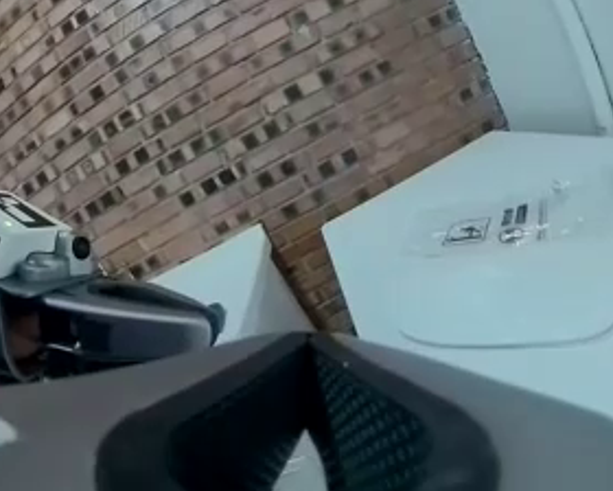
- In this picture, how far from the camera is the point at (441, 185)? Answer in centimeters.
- About 77.2cm.
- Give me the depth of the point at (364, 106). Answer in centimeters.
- About 89.8cm.
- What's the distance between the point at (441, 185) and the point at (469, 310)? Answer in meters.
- About 0.455m.
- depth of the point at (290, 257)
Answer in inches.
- About 41.8in.
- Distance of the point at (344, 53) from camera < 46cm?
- Nope.
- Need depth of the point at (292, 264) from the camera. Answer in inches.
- About 42.1in.
